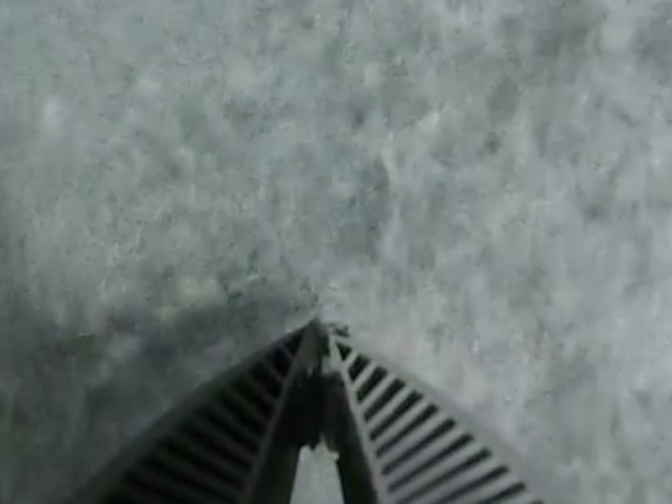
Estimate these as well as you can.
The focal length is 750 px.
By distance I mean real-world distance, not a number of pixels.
Prompt: Judging from the image, how far is point column 584, row 257 from point column 278, row 39?
Response: 77 millimetres

Prompt: Could you estimate how far point column 584, row 257 is from the camera?
Response: 142 millimetres

Prompt: Estimate depth: point column 278, row 39.
Response: 159 millimetres

